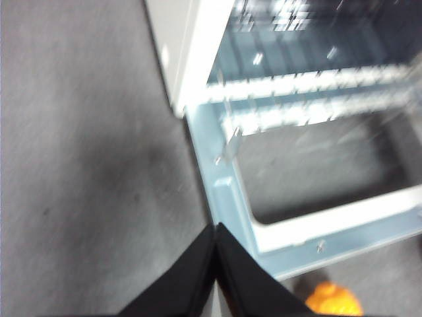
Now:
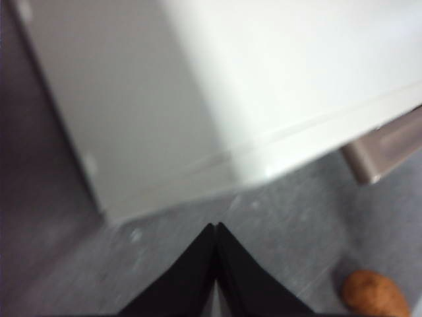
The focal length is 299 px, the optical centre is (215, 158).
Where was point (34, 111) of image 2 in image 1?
[142, 45]
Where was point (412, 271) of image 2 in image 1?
out of view
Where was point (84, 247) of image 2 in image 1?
[164, 141]
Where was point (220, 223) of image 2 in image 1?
on the gripper
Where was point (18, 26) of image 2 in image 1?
out of view
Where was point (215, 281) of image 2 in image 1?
on the gripper
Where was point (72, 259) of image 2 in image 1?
[154, 148]
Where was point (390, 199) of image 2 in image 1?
out of view
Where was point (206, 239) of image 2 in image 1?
on the gripper
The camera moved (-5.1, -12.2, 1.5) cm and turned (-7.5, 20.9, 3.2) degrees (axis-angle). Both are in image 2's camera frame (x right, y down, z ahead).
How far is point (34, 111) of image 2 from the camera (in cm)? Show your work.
Match in image 1: (142, 45)
Lens distortion: small
With the camera's turn undone = (142, 45) rotated by (7.5, -20.9, -3.2) degrees = (-12, -21)
Shift in y = -21 - 111 = -132 px
Pixels from centre = -21 - 158 = -179 px
Depth = (focal length * move down - pixels from centre * move ahead) / shift = (299 * (-12.2) - (-179) * 1.5) / (-132) = (-3647.8 - (-268.5)) / (-132) = -3379.3 / (-132) = 25.6 cm
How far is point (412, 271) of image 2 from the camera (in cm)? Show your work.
Match in image 1: out of view, so can't triangulate
Depth: about 49.4 cm
